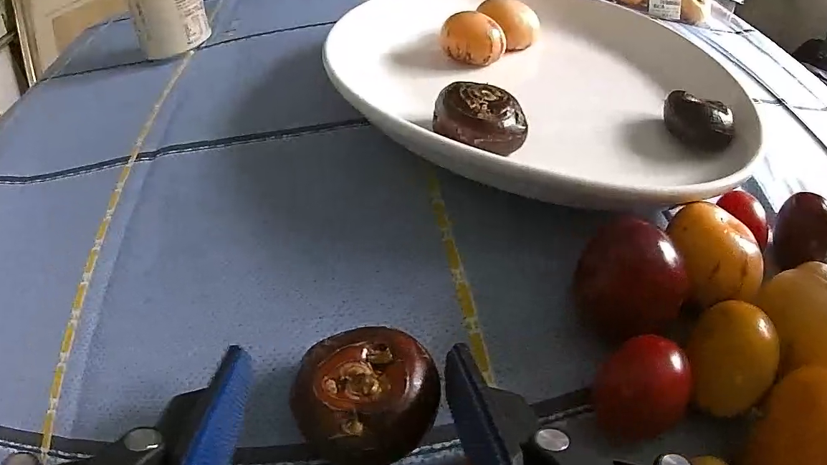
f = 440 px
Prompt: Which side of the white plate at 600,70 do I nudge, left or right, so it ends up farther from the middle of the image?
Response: left

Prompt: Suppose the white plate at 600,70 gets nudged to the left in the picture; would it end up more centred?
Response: yes

